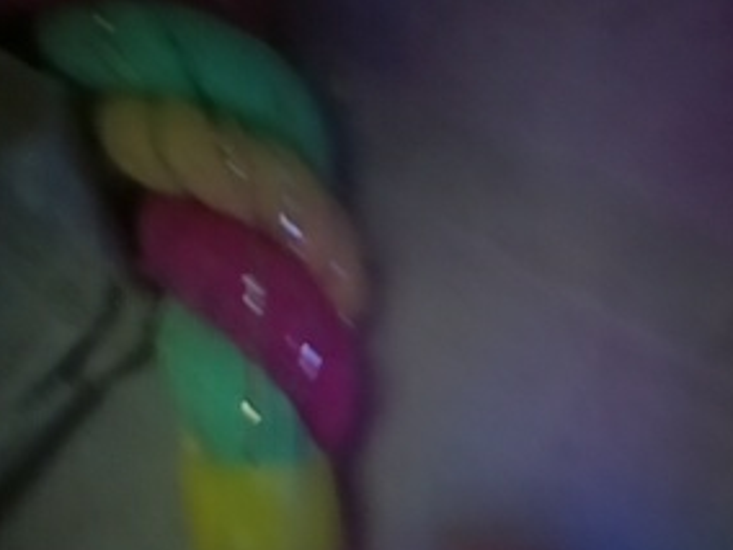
Depth of the spot at (x=114, y=29) from the viewer?
=> 7.4 cm
what is distance of the spot at (x=308, y=458) to the camera
=> 7.1 cm
Estimate how far from the lens the spot at (x=3, y=373) is.
=> 8.8 cm
So how far away from us is the spot at (x=181, y=109) in this picture?
=> 7.2 cm
What is the depth value of the spot at (x=323, y=491)?
=> 7.2 cm
Let me know the depth of the spot at (x=9, y=32).
=> 7.8 cm
How far is the spot at (x=104, y=81) from where the picture was taken?
=> 7.4 cm
how far is the spot at (x=104, y=81) from the spot at (x=181, y=109) in real life
=> 0.7 cm
